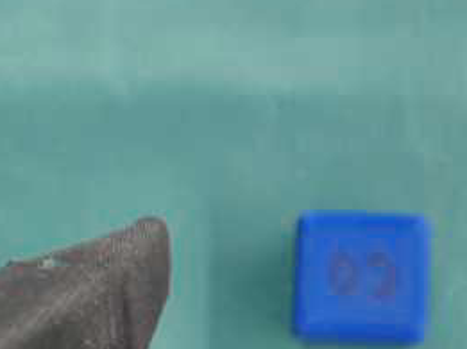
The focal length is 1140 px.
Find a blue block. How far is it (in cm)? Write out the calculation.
Location: (360, 263)
Edges: (295, 276), (427, 280)
Size in pixels = √((427 − 295)² + (280 − 276)²) = 132 px
Actual size ≈ 3.8 cm
Distance = focal length × actual size ÷ size in pixels = 1140 × 3.8 ÷ 132 = 32.8 cm
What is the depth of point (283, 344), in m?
0.361
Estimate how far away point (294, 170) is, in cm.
37.0
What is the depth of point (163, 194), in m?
0.368
